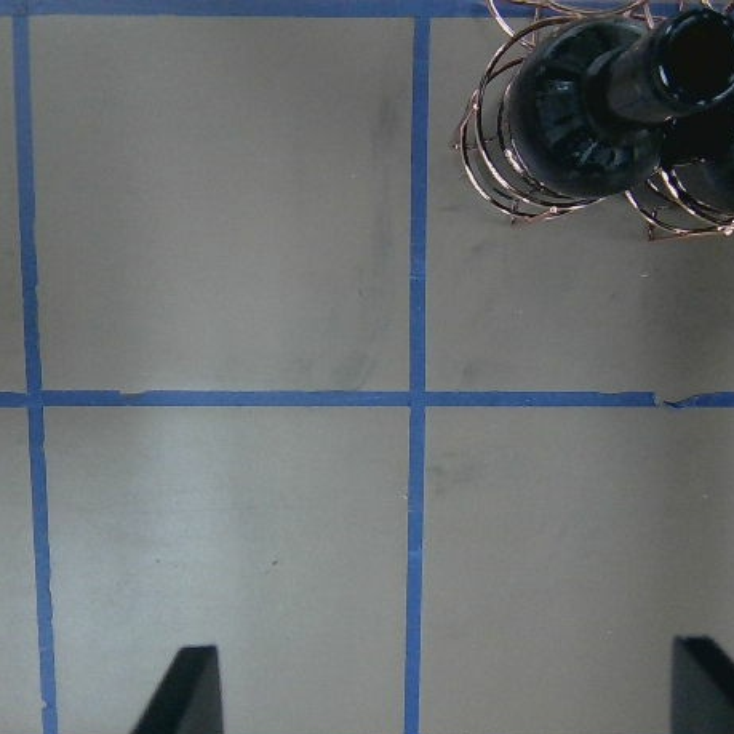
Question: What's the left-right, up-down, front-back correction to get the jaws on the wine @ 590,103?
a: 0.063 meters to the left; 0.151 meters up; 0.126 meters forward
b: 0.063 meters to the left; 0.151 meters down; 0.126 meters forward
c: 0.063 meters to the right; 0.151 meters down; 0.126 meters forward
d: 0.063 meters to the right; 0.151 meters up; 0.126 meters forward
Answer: d

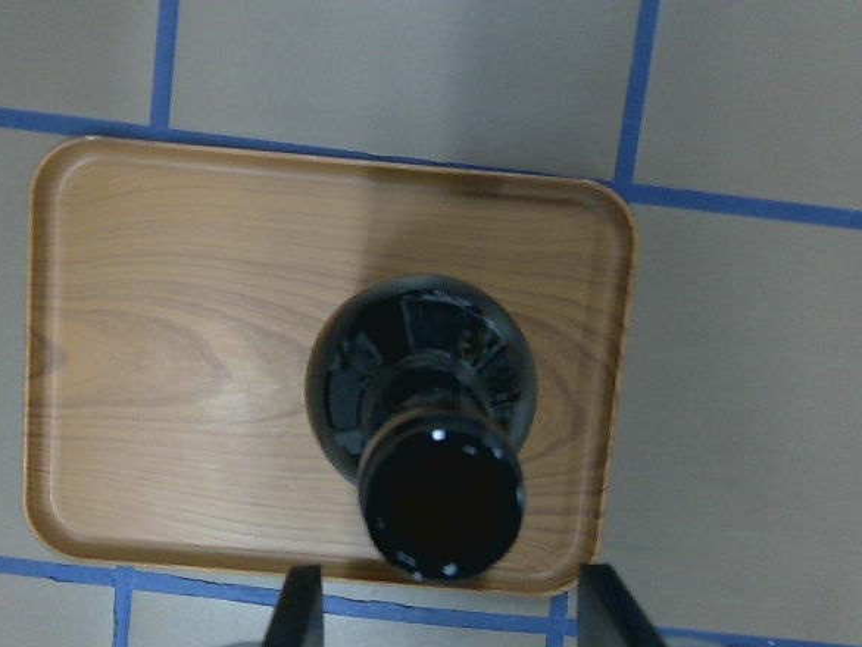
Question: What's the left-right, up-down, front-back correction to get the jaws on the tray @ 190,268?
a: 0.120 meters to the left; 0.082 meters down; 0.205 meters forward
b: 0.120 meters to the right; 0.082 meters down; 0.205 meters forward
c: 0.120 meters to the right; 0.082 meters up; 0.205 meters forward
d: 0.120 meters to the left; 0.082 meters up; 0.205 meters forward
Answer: d

